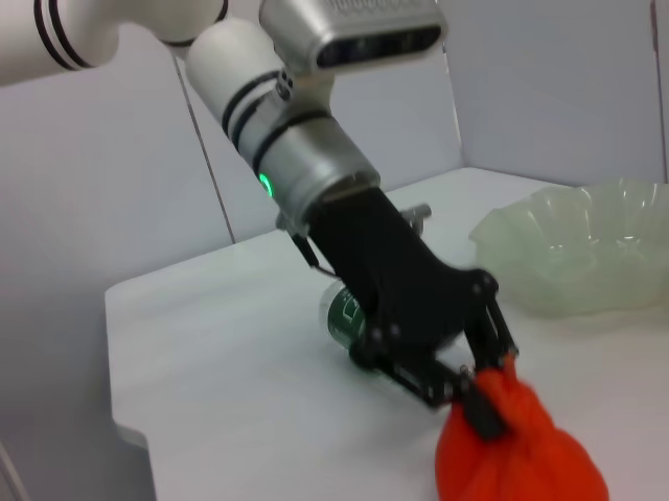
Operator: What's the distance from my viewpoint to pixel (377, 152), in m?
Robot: approximately 1.011 m
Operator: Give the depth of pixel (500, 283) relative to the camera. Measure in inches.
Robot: approximately 22.3 in
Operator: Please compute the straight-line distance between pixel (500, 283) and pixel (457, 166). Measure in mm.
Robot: approximately 527 mm
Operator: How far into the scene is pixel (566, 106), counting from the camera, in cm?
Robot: approximately 80.0 cm
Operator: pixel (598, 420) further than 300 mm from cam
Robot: yes
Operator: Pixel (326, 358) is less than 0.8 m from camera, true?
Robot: yes
